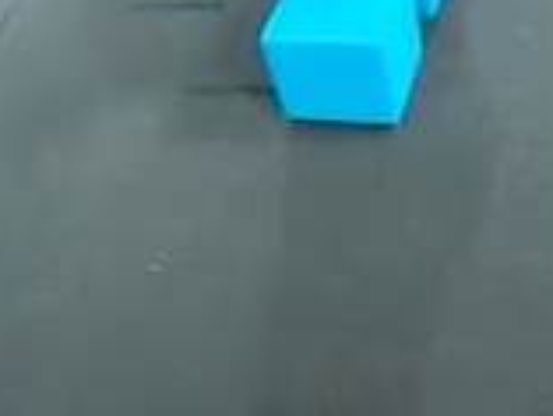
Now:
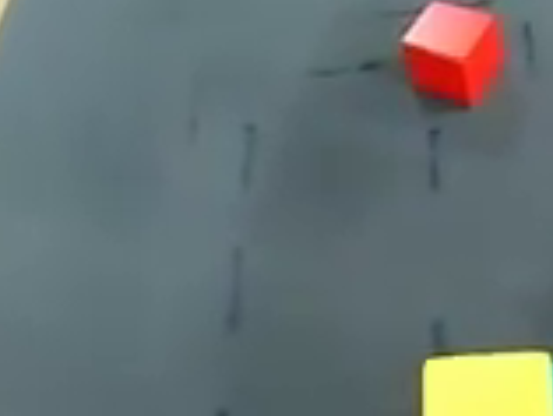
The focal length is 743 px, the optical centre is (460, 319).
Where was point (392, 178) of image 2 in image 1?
out of view
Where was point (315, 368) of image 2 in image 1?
out of view
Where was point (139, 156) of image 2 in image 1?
out of view
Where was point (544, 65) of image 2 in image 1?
out of view
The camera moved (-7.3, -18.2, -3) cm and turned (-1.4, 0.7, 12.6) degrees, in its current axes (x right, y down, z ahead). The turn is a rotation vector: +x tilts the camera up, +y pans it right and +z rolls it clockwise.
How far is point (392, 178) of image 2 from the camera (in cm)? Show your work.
Same point in image 1: out of view, so can't triangulate
Depth by eye ≈ 30.6 cm
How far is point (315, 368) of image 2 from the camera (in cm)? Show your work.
Same point in image 1: out of view, so can't triangulate
Depth by eye ≈ 27.7 cm
